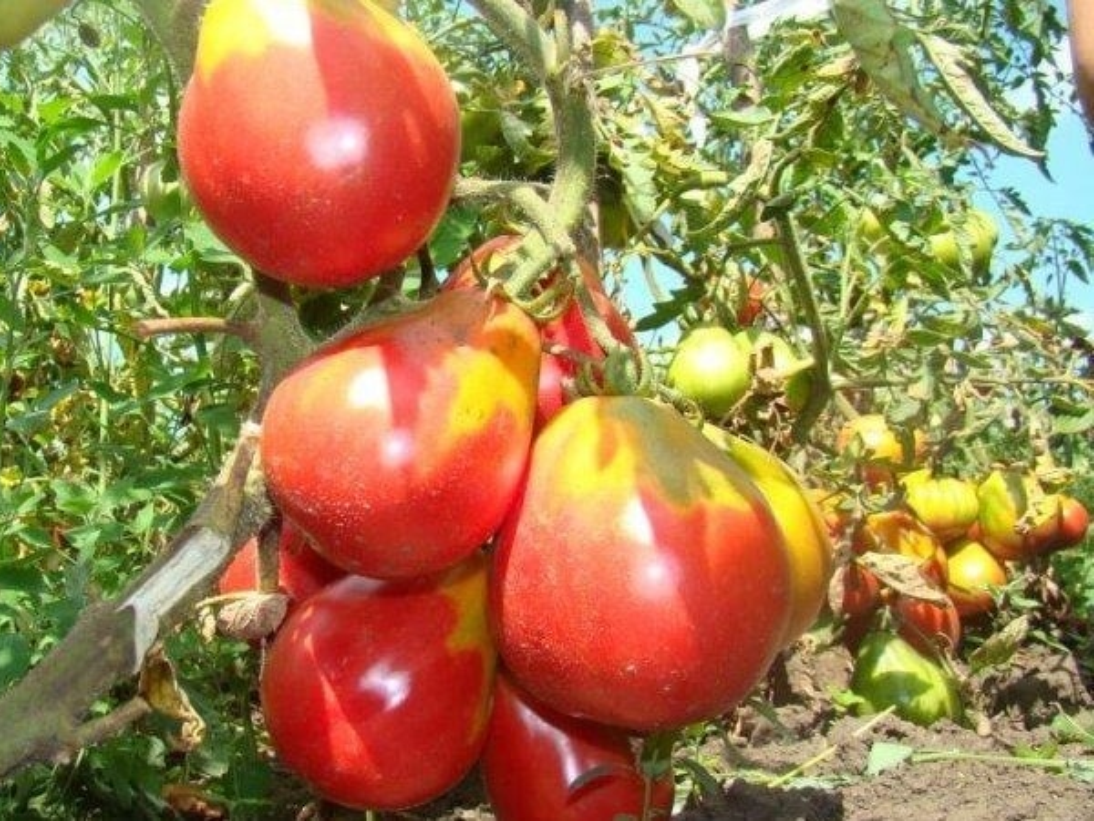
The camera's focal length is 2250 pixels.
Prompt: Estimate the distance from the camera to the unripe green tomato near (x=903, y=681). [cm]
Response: 119.4 cm

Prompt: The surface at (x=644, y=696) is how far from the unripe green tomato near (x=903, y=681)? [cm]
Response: 63.2 cm

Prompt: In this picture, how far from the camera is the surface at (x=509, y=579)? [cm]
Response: 62.0 cm

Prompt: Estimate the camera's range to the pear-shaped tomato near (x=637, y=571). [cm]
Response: 59.6 cm

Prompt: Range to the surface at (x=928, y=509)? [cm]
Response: 138.0 cm

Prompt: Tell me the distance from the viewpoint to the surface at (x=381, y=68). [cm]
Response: 59.0 cm

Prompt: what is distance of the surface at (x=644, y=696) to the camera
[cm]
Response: 60.1 cm

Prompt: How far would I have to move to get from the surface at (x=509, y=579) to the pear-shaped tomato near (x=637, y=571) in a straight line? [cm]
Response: 4.0 cm

